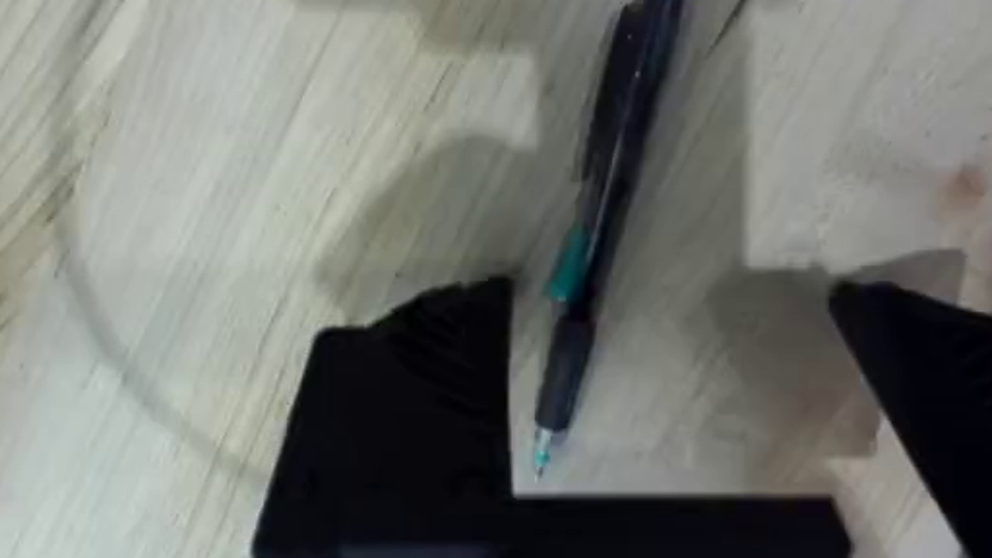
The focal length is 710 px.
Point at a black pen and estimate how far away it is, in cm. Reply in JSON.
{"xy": [646, 28], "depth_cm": 17.8}
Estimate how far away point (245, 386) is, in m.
0.209
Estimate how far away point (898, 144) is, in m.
0.196
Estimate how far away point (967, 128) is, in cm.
19.6
